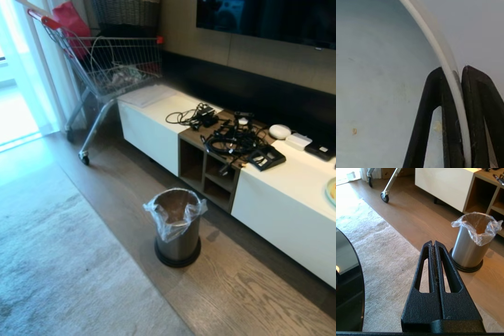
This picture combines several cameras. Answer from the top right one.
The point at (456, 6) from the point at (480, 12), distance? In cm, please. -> approximately 7.6 cm
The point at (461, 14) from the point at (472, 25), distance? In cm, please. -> approximately 3.4 cm
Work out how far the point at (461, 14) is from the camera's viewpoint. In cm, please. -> approximately 73.5 cm
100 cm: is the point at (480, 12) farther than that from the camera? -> no
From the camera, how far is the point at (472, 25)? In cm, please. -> approximately 72.5 cm
